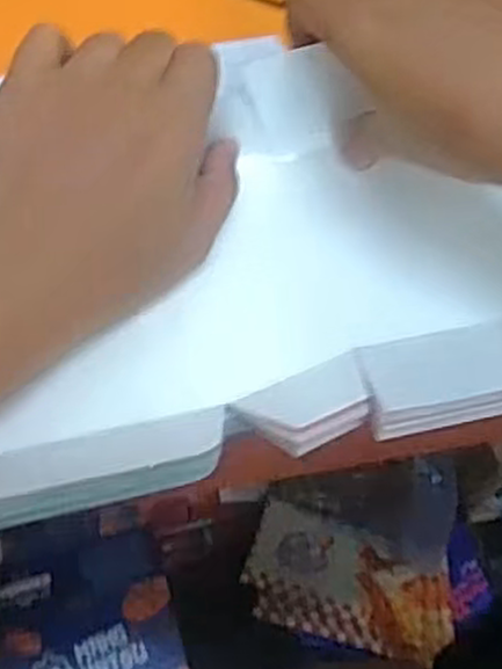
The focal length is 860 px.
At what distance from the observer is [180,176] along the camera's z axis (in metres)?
0.290

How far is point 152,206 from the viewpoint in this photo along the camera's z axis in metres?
0.286

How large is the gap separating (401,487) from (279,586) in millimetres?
195

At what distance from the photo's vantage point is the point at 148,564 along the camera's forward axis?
91.9cm

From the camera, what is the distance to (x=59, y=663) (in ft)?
2.856

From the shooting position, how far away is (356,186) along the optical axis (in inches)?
13.50

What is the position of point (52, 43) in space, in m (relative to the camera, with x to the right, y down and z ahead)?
(-0.070, -0.102, 0.288)

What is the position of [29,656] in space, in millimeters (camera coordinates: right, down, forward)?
(-209, 291, 868)

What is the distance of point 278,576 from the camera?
924 millimetres

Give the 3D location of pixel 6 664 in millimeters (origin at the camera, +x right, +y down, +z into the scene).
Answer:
(-229, 298, 864)

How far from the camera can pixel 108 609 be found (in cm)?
89.8

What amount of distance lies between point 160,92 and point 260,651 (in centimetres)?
79.5

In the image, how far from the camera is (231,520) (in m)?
1.002

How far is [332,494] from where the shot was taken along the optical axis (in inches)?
39.99
